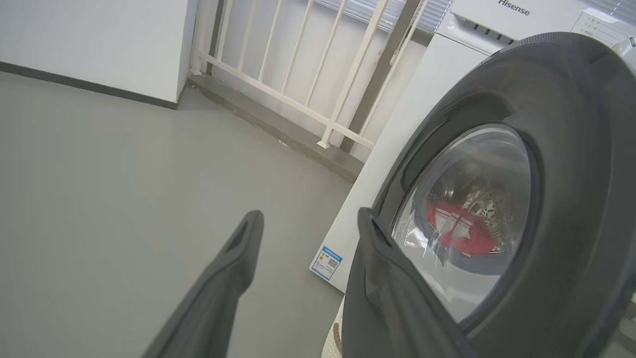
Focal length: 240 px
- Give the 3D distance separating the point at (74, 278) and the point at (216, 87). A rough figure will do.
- about 49 in
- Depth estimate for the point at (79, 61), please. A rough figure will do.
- about 40 in
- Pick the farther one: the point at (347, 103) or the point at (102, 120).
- the point at (347, 103)
